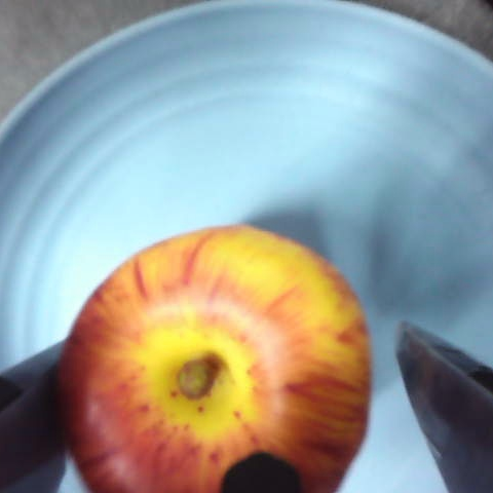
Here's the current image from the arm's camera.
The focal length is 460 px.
[INFO] the blue plate at x=335, y=125 target offset from the gripper tips: 1 inch right, 2 inches up, 1 inch forward
[INFO] fingertips to the apple at x=219, y=349: 2 inches
